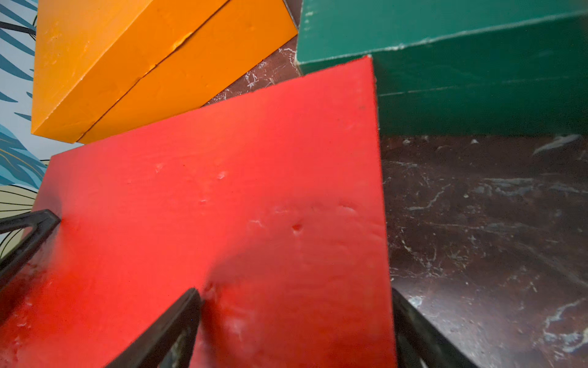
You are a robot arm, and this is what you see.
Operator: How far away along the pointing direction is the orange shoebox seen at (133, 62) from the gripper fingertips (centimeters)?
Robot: About 18.4 cm.
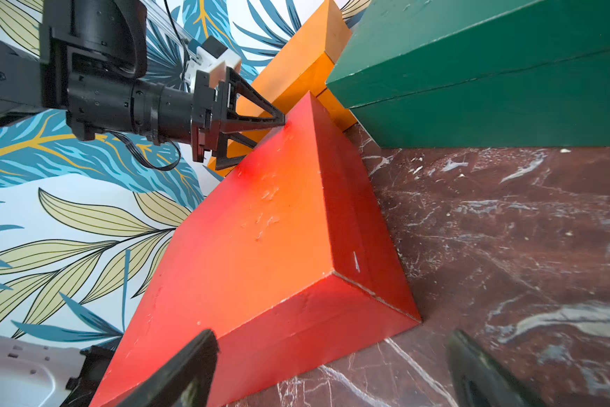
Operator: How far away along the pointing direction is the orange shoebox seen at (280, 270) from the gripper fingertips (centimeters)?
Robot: About 6.0 cm.
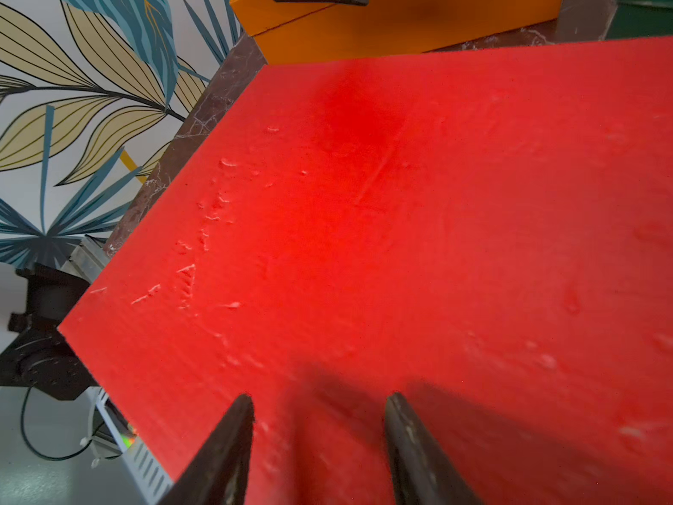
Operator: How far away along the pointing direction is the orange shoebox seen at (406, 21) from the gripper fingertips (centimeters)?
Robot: About 32.9 cm.
